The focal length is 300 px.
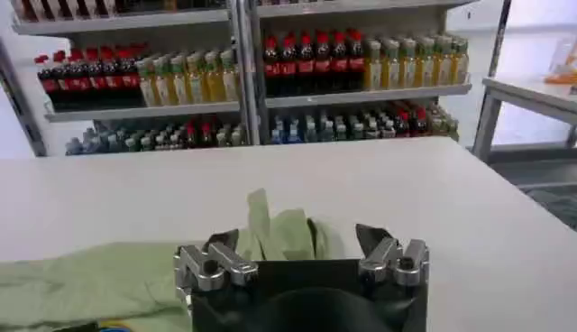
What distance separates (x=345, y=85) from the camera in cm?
129.4

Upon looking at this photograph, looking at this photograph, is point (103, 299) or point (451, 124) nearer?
point (103, 299)

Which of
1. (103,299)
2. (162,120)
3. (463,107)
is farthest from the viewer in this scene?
(463,107)

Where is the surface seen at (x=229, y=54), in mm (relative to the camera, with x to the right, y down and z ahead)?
(-263, -490, 1248)

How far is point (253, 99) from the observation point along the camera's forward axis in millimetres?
1199

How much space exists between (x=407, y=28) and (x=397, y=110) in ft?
1.416

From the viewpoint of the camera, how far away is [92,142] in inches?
53.75

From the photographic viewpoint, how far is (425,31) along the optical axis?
1488 mm

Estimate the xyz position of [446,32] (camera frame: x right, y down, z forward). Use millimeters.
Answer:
(778, -702, 1489)

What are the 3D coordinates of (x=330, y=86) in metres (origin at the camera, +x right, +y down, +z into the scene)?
(0.166, -0.371, 1.297)

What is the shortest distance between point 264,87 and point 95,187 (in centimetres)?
88.3

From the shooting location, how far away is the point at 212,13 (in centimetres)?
115.9

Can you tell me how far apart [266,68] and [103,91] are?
72.6 centimetres

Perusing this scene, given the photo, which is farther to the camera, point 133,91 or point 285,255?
point 133,91

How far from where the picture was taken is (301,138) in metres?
1.385

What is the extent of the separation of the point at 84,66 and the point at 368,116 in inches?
50.31

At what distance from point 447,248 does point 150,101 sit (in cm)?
131.7

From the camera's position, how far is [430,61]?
1221mm

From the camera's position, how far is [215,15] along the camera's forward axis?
1.161 m

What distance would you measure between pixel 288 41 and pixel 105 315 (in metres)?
1.183

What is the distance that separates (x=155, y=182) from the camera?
503 mm

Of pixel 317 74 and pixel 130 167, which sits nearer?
pixel 130 167

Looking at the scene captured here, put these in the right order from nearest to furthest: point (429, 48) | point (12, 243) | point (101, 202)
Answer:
point (12, 243) < point (101, 202) < point (429, 48)
